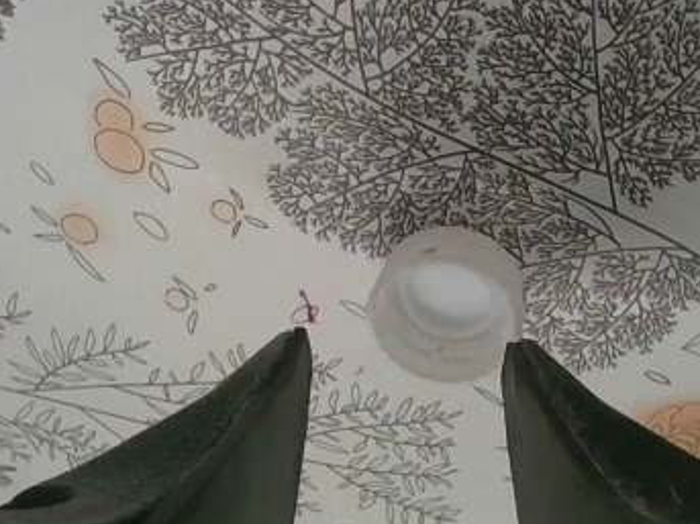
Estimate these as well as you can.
range to pixel (680, 74) (meters): 0.134
range to pixel (217, 406) (meters): 0.105
range to pixel (168, 478) (meters): 0.082
range to pixel (525, 298) (meters): 0.165
